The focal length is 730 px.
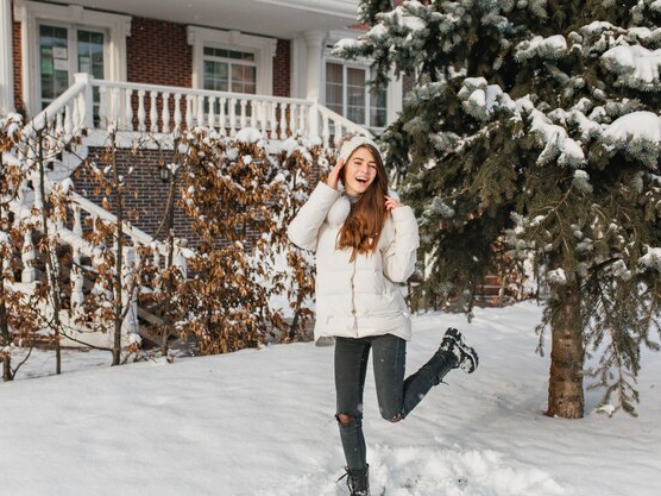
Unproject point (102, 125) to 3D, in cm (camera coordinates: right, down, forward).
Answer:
(-408, -220, 1301)

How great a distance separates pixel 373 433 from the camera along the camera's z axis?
4807 millimetres

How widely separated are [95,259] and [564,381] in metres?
4.23

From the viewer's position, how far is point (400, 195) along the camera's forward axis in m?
5.33

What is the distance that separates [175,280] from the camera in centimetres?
685

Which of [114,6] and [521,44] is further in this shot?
[114,6]

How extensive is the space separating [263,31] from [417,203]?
13474 millimetres

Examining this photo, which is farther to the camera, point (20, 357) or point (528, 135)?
point (20, 357)

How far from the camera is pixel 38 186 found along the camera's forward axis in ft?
23.0

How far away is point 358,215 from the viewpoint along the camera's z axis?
3.74m

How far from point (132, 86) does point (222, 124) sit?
172cm

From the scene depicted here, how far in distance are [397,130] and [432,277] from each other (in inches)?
45.7

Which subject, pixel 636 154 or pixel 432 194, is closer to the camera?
pixel 636 154

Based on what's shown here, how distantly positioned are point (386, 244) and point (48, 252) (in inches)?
148

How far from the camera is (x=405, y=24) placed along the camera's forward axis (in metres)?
4.87

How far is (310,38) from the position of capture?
698 inches

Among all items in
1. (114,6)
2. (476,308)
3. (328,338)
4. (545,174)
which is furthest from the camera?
(114,6)

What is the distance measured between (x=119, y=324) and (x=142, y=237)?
144 cm

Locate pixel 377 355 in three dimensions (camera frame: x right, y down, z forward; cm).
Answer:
(24, 55, 379)

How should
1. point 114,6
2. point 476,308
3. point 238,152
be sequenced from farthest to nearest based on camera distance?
point 114,6 > point 476,308 > point 238,152

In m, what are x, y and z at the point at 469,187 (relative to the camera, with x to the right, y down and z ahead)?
(0.92, -0.40, 4.89)

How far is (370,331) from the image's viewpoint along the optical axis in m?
3.70

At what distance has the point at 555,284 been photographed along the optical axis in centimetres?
475
